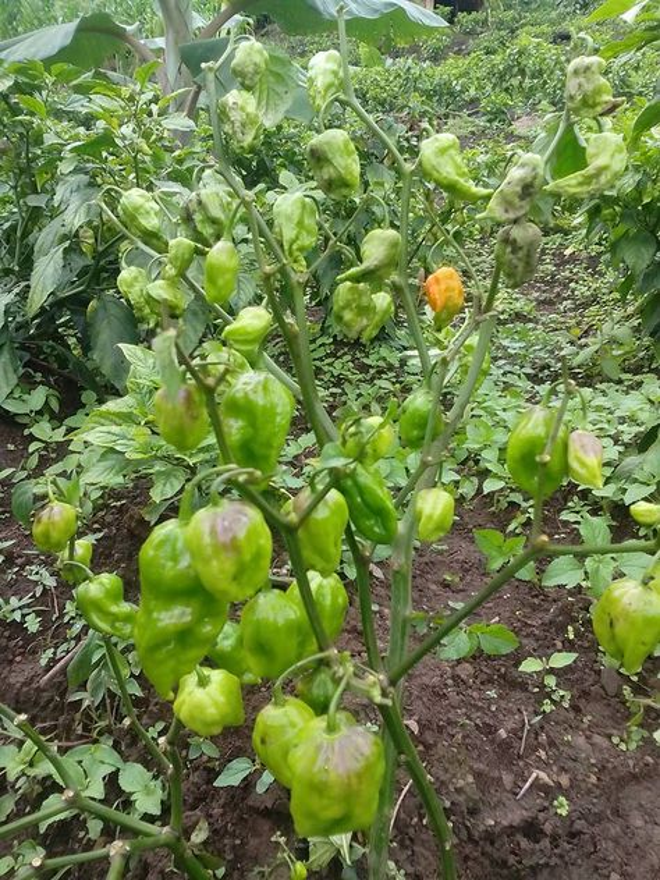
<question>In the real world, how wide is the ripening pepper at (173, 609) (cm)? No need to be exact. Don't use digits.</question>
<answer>three centimetres</answer>
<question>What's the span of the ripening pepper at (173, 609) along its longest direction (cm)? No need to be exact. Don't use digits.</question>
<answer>seven centimetres</answer>
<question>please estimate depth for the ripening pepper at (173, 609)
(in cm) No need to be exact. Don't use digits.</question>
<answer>forty-five centimetres</answer>
